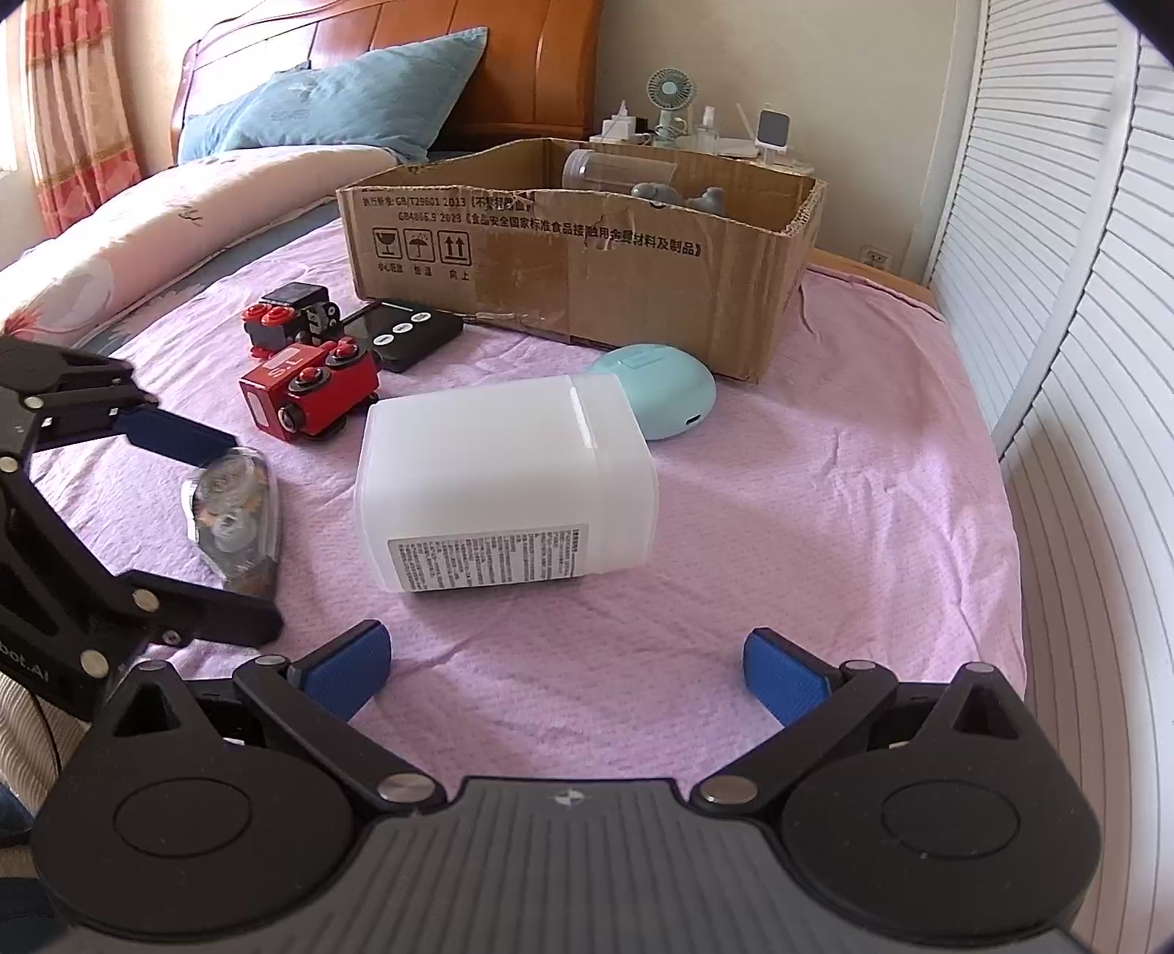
Query: I'm about to grab the white plastic container near (507, 481). How wide is it? No need to be exact.
Result: Close to 83 mm.
Query: what's the real distance the small fan near (668, 92) to the white plastic container near (507, 481)
No need to be exact.
Result: I'd say 1159 mm.
Query: Need the farther of the small fan near (668, 92) and the white plastic container near (507, 481) from the camera.
Result: My answer is the small fan.
Query: Please report the distance between the lens and the cardboard box near (588, 250). No need to be exact.
Result: I'd estimate 229 mm.
